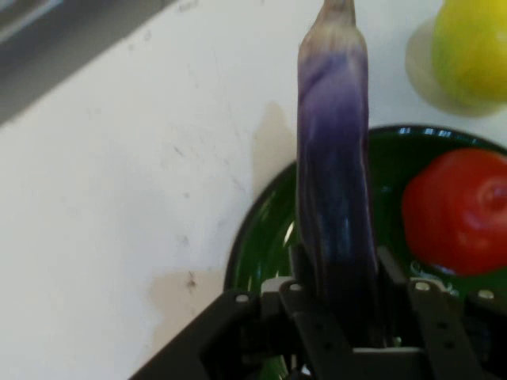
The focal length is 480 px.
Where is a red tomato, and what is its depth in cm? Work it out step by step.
Location: (455, 210)
Edges: (454, 150), (454, 271)
Span in pixels = 271 - 150 = 121 px
Physical span ~ 6.8 cm
Depth = focal length * physical span / span in pixels = 480 * 6.8 / 121 = 27.0 cm
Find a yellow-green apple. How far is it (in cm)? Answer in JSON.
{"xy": [471, 47], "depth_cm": 28.7}
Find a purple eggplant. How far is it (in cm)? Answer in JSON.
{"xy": [333, 181], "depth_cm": 15.1}
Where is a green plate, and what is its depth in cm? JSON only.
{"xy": [261, 237], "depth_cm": 29.1}
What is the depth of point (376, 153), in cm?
30.0
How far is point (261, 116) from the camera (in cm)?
34.8
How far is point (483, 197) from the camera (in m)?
0.252
